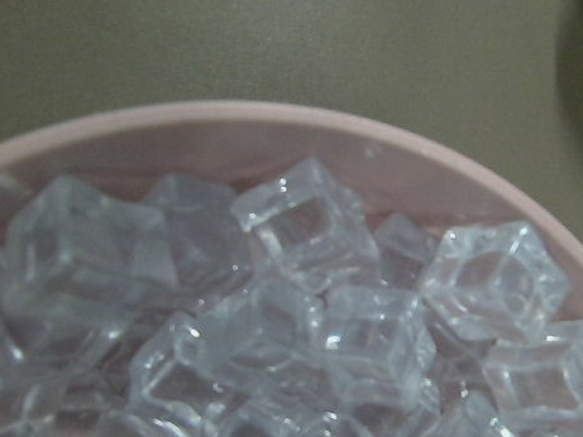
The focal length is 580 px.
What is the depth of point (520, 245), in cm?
12.8
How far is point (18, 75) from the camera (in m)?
0.180
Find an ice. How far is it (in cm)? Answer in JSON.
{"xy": [492, 283], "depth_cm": 13.1}
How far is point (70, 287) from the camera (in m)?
0.108
